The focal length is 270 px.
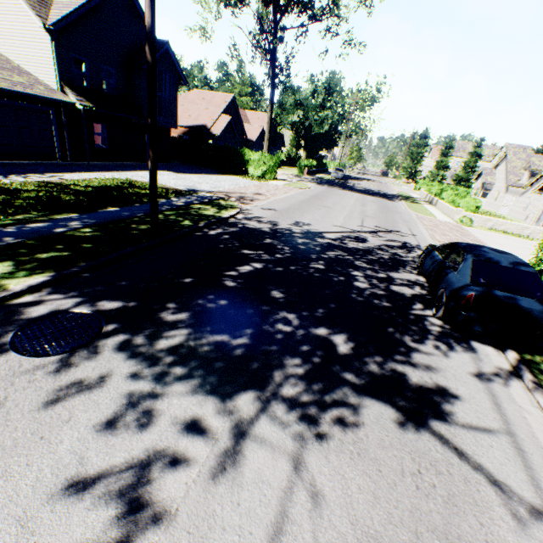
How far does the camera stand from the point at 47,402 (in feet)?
10.3

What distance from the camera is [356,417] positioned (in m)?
3.64

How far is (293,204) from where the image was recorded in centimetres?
1708

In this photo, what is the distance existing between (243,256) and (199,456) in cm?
571

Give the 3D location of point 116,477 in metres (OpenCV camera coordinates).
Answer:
(-1.49, 1.97, 2.61)

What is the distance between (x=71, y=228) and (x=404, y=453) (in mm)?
9105

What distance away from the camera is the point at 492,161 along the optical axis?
233 feet

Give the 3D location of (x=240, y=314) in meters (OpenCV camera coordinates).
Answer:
(-0.61, 0.85, 5.37)

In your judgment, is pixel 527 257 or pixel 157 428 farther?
pixel 527 257

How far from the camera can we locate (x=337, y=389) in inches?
159

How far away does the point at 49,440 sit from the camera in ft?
9.17

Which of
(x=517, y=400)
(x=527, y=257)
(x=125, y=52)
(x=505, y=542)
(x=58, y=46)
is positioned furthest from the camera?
(x=125, y=52)

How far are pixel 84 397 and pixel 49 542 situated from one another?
139cm

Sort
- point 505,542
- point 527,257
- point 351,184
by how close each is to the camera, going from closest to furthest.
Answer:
point 505,542, point 527,257, point 351,184

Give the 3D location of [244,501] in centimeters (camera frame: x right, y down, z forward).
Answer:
(-26, 220, 260)

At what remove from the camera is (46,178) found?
12.8 m

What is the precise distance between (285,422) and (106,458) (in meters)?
1.96

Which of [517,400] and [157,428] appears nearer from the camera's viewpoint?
[157,428]

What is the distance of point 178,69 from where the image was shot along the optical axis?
22.1m

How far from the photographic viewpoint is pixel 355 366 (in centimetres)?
455

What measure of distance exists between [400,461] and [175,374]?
3.04m

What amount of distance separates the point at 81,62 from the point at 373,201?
1198 inches

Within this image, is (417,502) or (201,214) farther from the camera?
(201,214)
